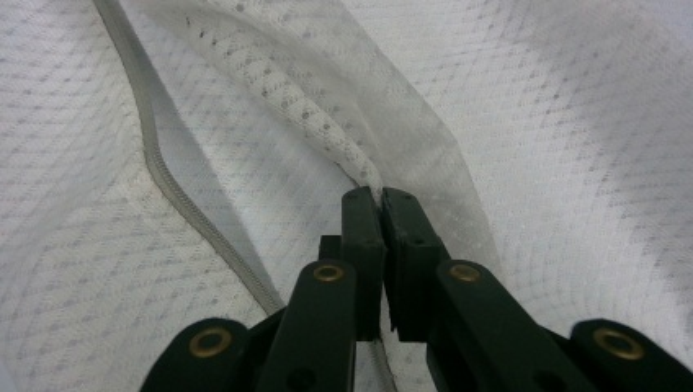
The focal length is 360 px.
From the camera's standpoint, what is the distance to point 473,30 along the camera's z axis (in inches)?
6.34

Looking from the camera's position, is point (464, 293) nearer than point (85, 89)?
Yes

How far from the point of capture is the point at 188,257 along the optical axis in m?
0.109

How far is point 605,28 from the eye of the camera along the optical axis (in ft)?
0.452

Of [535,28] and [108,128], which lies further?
[535,28]

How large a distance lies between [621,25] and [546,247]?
0.090 m

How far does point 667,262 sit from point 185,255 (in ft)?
0.626

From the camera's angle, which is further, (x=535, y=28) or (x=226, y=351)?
(x=535, y=28)

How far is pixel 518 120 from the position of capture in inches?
6.19

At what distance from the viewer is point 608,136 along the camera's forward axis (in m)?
0.150

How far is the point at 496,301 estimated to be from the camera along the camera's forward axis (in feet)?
0.205

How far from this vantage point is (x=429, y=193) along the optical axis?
123mm

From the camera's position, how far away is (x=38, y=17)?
5.57 inches

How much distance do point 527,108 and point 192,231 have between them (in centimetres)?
14.6

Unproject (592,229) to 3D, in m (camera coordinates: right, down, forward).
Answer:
(0.107, 0.015, 0.153)

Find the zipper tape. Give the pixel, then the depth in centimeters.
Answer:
(162, 178), 11.5 centimeters

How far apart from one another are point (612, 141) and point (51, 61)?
23.0 cm

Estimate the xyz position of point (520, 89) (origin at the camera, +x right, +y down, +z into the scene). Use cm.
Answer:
(7.8, -4.8, 15.8)
